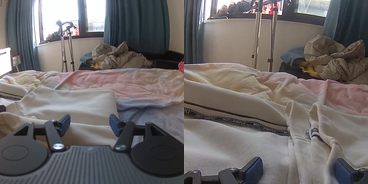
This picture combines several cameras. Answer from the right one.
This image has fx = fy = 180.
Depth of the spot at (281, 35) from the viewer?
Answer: Maybe 1.66 metres.
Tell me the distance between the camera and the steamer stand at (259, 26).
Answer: Its depth is about 1.28 metres.
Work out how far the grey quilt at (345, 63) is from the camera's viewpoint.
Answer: Maybe 1.19 metres.
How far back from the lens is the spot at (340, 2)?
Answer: The camera is 1.39 metres from the spot at (340, 2).
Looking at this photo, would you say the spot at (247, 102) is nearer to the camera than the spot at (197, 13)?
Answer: Yes
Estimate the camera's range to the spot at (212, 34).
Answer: Around 1.62 metres.
